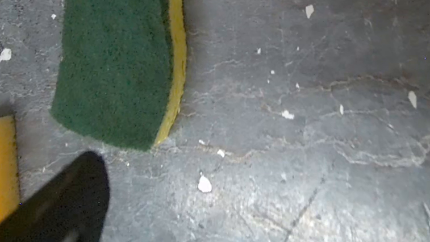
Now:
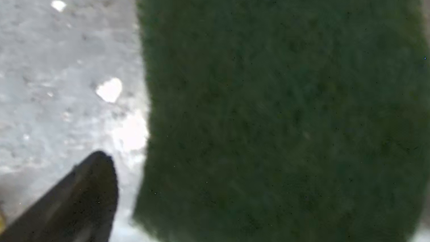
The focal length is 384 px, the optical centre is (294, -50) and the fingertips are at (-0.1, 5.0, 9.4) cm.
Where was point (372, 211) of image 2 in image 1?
[133, 113]
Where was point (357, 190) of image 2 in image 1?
[126, 101]
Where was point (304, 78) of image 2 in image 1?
[110, 44]
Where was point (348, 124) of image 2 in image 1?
[123, 67]
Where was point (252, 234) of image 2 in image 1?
[85, 116]
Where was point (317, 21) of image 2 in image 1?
[117, 20]
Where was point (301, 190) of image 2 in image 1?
[104, 96]
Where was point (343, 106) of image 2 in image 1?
[122, 59]
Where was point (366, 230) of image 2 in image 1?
[129, 123]
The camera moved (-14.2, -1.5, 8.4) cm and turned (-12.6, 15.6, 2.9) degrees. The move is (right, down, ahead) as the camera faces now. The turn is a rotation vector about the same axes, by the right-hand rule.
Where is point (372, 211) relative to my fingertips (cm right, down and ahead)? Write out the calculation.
Same point in image 1: (133, 113)
Lens distortion: small
Corrected for the turn = (133, 113) rotated by (12.6, -15.6, -2.9) degrees = (17, 49)
Parallax in x = 17 - 372 = -355 px
Pixels from centre = 17 - 294 = -277 px
Depth = (focal length * move right - pixels from centre * move ahead) / parallax = (384 * (-14.2) - (-277) * 8.4) / (-355) = (-5452.8 - (-2326.8)) / (-355) = -3126 / (-355) = 8.8 cm
Right of the camera: about 1.8 cm
Down from the camera: about 5.6 cm
From the fingertips = (right, down, depth) - fingertips = (1.8, 5.6, 8.8) - (-0.1, 5.0, 9.4) = (1.9, 0.6, -0.6) cm
Between the fingers? yes
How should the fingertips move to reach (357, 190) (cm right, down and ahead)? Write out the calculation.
Same point in image 1: (126, 101)
Lens distortion: small
Corrected for the turn = (126, 101) rotated by (12.6, -15.6, -2.9) degrees = (6, 38)
Parallax in x = 6 - 357 = -351 px
Pixels from centre = 6 - 294 = -288 px
Depth = (focal length * move right - pixels from centre * move ahead) / parallax = (384 * (-14.2) - (-288) * 8.4) / (-351) = (-5452.8 - (-2419.2)) / (-351) = -3033.6 / (-351) = 8.6 cm
Right of the camera: about 1.4 cm
Down from the camera: about 5.0 cm
From the fingertips = (right, down, depth) - fingertips = (1.4, 5.0, 8.6) - (-0.1, 5.0, 9.4) = (1.5, 0.0, -0.8) cm
Between the fingers? yes
